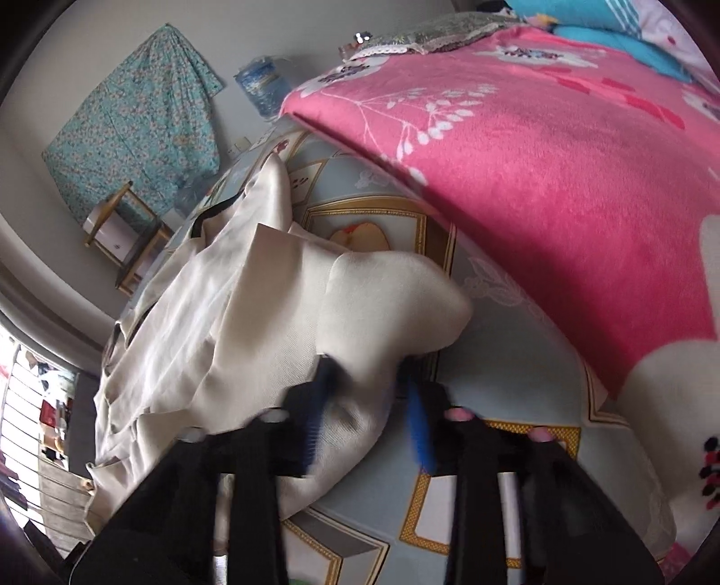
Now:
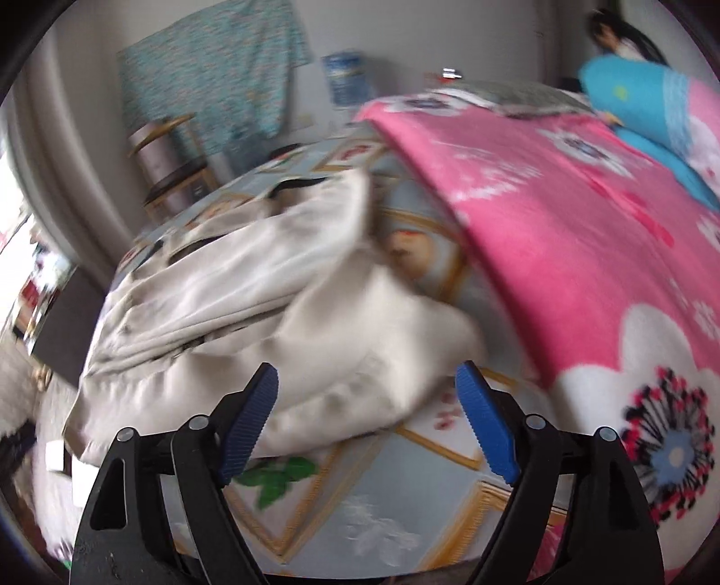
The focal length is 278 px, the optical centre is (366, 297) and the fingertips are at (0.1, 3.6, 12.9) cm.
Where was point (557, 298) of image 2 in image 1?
[603, 250]
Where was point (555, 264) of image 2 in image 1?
[579, 196]
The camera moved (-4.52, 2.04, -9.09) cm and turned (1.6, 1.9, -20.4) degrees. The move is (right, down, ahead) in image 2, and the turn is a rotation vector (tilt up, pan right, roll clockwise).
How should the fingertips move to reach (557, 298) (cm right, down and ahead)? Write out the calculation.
Same point in image 1: (603, 250)
Lens distortion: too large to triangulate
Depth by eye ~ 19.6 cm
Right of the camera ~ 16.3 cm
Down from the camera ~ 0.1 cm
From the fingertips = (right, down, depth) - fingertips = (16.3, 0.1, 19.6) - (0.1, 3.6, 12.9) = (16.2, -3.5, 6.7) cm
If I closed now, would that point be between the fingertips? no
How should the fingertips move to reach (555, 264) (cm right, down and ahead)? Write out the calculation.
Same point in image 1: (579, 196)
Lens distortion: too large to triangulate
Depth by eye ~ 20.9 cm
Right of the camera ~ 17.2 cm
Down from the camera ~ -2.9 cm
From the fingertips = (right, down, depth) - fingertips = (17.2, -2.9, 20.9) - (0.1, 3.6, 12.9) = (17.1, -6.5, 8.0) cm
If I closed now, would that point be between the fingertips? no
